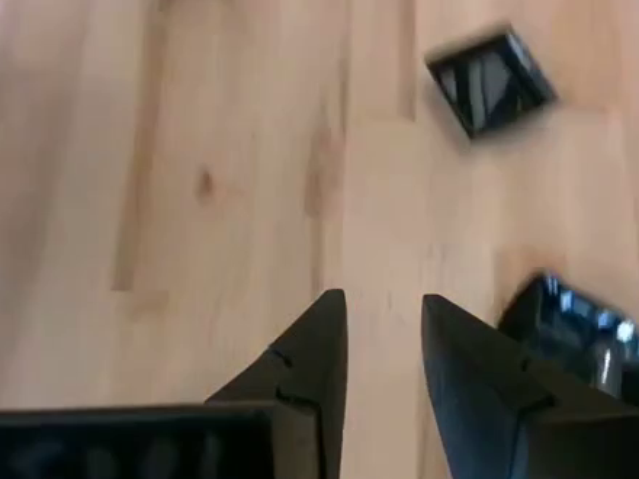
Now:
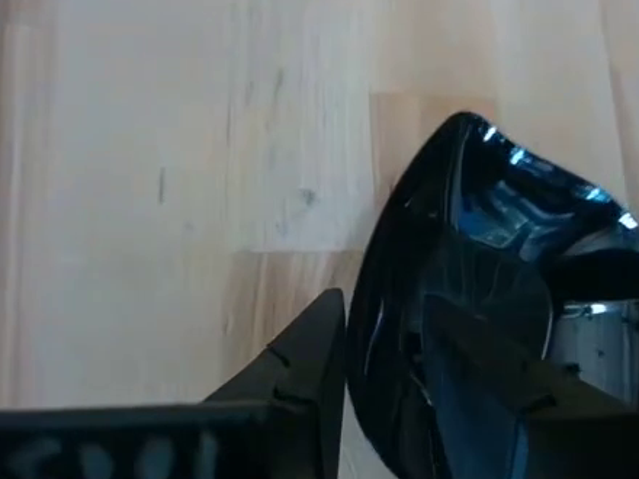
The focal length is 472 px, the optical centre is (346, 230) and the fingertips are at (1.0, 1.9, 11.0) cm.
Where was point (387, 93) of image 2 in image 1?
[503, 251]
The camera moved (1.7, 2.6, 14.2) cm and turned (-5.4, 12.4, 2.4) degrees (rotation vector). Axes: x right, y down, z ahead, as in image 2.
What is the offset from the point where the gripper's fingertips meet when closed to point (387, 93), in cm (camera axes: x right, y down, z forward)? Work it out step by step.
Same point in image 1: (503, 251)
Lens distortion: small
With the camera's turn undone = (503, 251) rotated by (5.4, -12.4, -2.4) degrees = (395, 202)
Disparity in y = 202 - 93 = 109 px
Pixels from centre = 202 - 230 = -28 px
Depth = (focal length * move down - pixels from centre * move ahead) / disparity = (472 * 2.6 - (-28) * 14.2) / 109 = (1227.2 - (-397.6)) / 109 = 1624.8 / 109 = 14.9 cm
Right of the camera = (x - centre x) * depth / focal length = (387 - 346) * 14.9 / 472 = 1.3 cm
Down from the camera = (y - centre y) * depth / focal length = (93 - 230) * 14.9 / 472 = -4.3 cm
Offset = (right, down, depth) - fingertips = (1.3, -4.3, 14.9) - (1.0, 1.9, 11.0) = (0.3, -6.2, 3.9) cm
Would closing now pinch that exact spot? no
